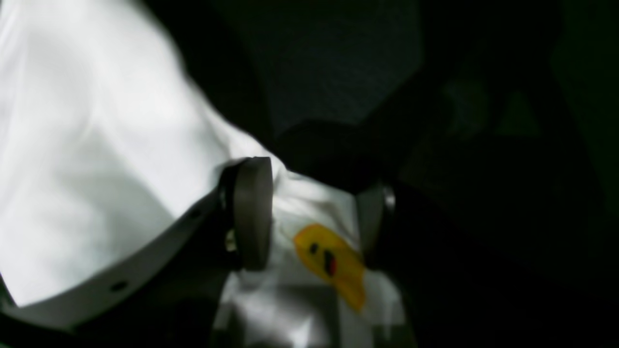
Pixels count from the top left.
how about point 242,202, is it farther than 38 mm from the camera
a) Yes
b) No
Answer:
a
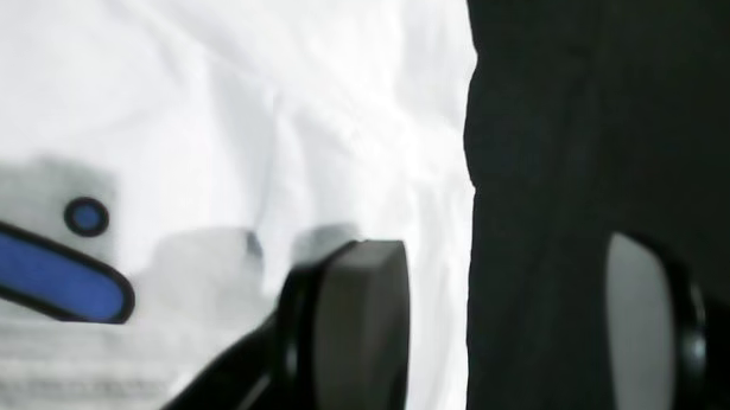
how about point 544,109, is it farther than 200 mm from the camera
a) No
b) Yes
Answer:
b
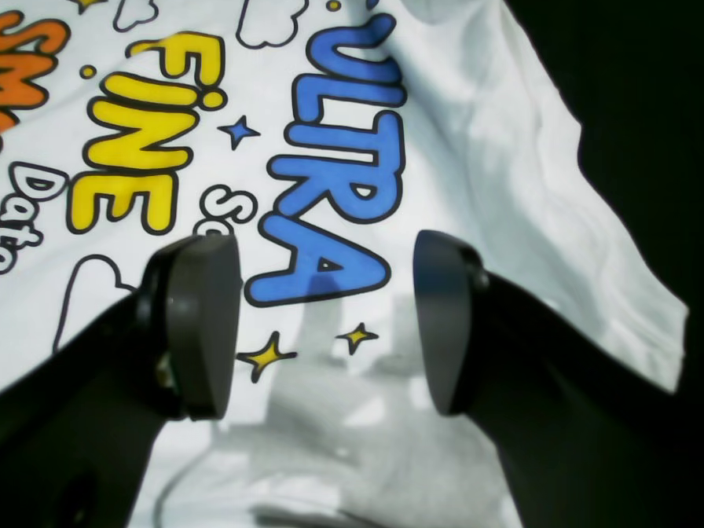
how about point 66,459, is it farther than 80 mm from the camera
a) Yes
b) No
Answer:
b
